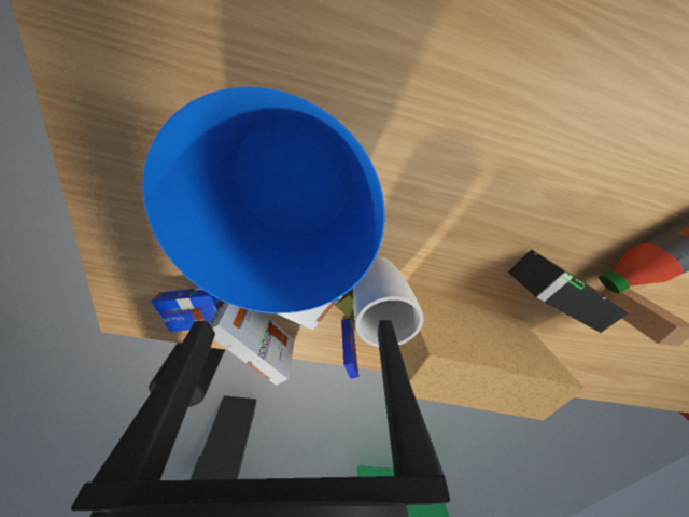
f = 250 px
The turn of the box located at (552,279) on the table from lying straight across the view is 29°.
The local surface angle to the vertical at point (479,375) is 90°.
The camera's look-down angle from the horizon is 60°.
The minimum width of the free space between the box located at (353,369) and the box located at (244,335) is 3.3 in.
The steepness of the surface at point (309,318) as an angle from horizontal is 0°.
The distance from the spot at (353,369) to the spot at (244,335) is 5.8 in.
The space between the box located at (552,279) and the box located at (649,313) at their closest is 1.0 in.
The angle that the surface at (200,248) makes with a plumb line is 4°.
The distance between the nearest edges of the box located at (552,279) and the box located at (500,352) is 2.2 in.
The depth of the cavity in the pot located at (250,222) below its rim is 5.1 in.
